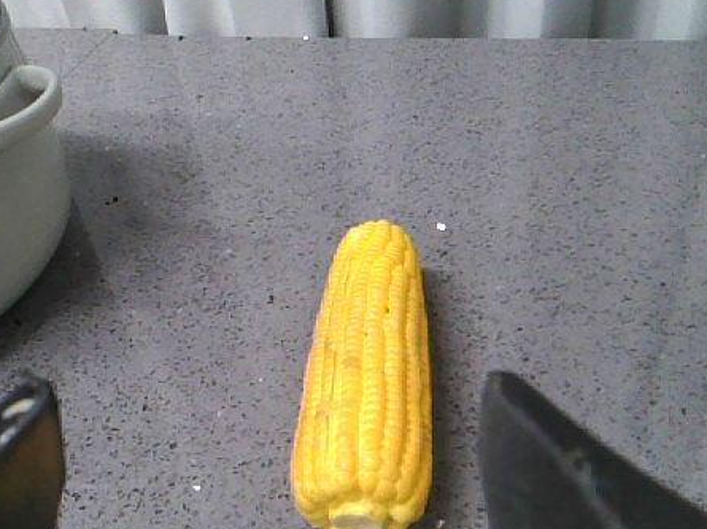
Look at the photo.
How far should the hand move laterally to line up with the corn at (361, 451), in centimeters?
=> 3.4 right
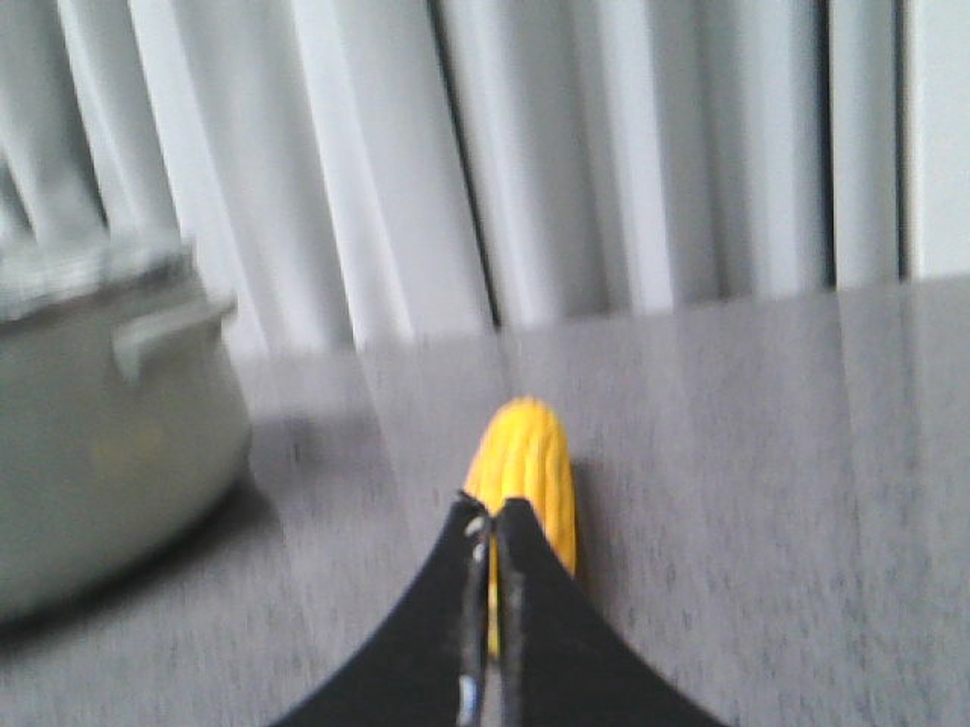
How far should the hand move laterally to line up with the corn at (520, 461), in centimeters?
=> 1.5 right
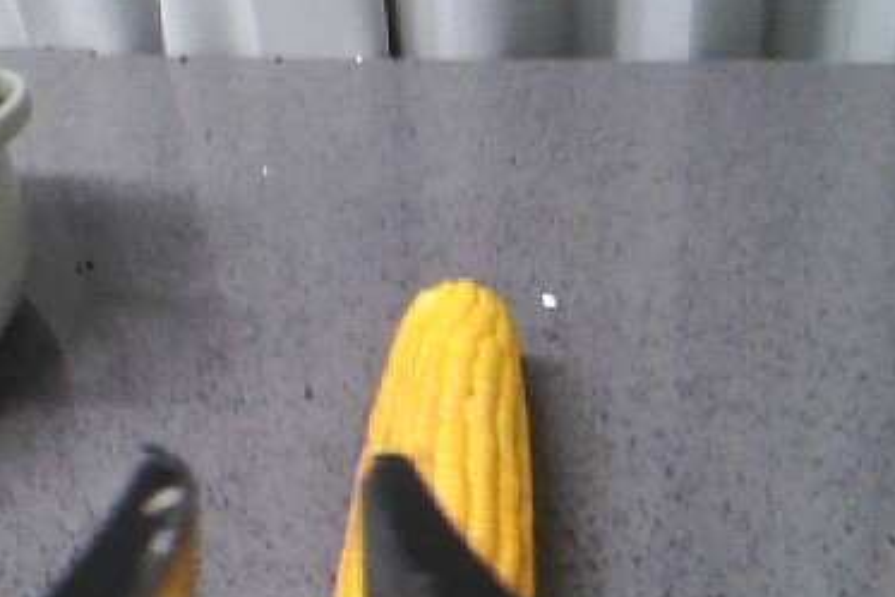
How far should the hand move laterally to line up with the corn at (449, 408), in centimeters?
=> 5.3 right
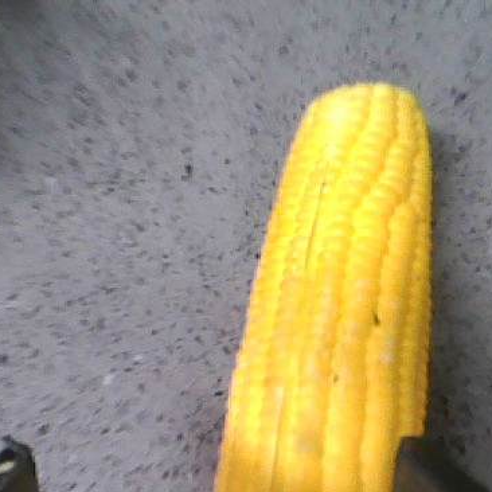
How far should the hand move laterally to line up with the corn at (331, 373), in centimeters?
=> 2.9 right
